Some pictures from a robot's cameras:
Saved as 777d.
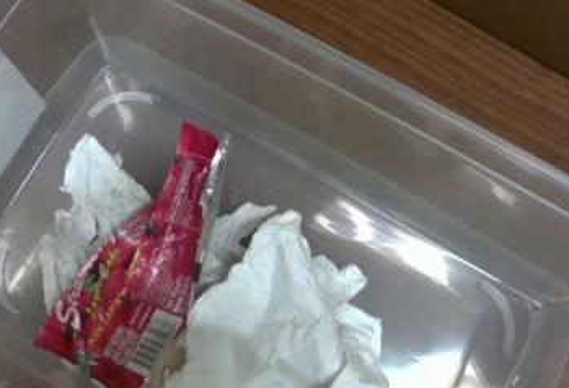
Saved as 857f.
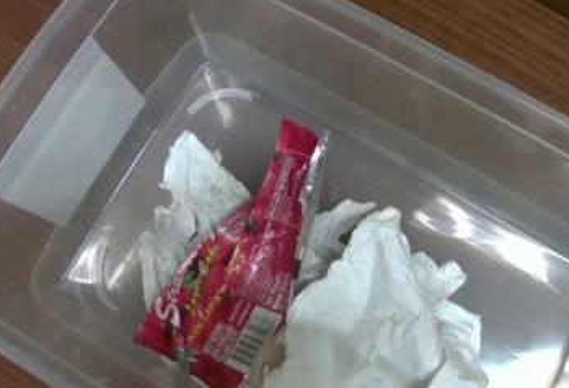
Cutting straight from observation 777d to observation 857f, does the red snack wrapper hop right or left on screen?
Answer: Right
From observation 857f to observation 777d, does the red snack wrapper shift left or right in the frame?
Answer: Left
